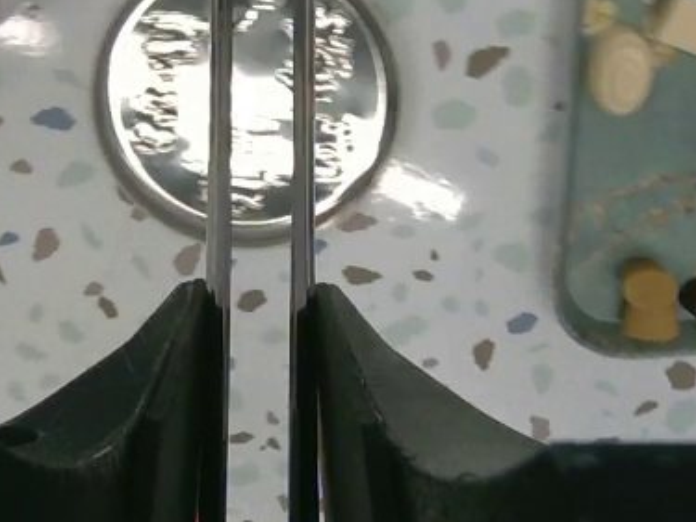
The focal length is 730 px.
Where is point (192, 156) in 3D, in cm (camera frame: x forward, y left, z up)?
(33.5, 7.3, 4.9)

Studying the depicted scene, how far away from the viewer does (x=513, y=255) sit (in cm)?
37.4

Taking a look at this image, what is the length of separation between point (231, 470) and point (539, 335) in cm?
18.9

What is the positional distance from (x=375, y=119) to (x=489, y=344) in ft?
0.46

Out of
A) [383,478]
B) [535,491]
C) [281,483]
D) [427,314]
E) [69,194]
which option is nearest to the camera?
[535,491]

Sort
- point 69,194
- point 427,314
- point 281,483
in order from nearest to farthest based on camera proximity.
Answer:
point 69,194 → point 427,314 → point 281,483

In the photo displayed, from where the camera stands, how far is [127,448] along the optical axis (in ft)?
0.22

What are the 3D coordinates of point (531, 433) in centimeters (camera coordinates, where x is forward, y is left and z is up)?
(43.0, -10.2, -9.6)

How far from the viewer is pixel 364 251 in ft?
1.21

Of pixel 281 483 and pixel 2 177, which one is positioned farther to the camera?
pixel 281 483

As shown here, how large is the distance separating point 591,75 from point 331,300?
23.3 centimetres

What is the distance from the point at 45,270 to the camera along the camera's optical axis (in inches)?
14.14

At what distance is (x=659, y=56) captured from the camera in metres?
0.33

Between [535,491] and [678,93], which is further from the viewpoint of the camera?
[678,93]

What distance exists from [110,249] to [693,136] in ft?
0.92

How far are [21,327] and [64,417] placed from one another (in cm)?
32.8

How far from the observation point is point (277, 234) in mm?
355

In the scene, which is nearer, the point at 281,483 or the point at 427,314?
the point at 427,314

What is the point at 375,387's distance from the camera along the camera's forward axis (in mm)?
94

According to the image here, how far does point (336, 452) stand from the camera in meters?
0.10

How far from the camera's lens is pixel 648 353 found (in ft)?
1.26

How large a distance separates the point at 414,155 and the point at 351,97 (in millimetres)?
42

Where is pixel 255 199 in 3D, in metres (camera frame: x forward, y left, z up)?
(0.347, 0.045, 0.029)
